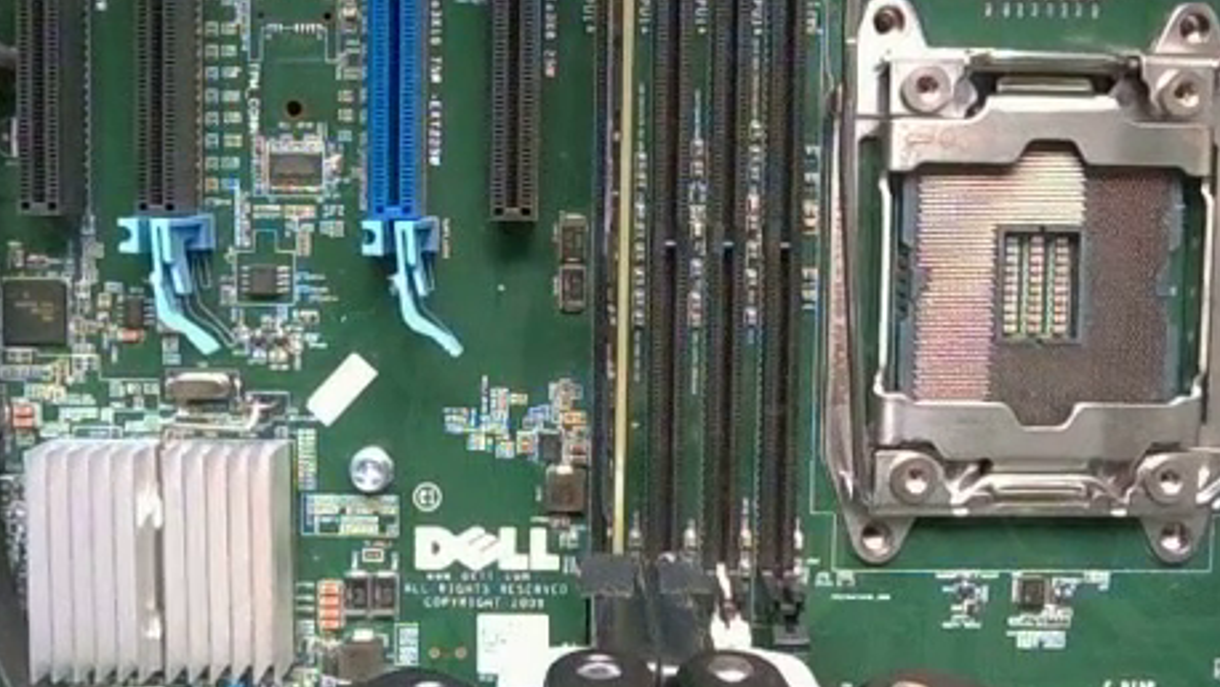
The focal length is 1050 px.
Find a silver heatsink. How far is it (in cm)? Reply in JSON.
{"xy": [161, 544], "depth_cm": 18.8}
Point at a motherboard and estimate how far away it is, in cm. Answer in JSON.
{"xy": [848, 283], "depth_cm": 18.9}
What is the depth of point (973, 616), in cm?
19.8
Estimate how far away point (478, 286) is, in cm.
19.4
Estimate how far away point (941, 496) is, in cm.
19.1
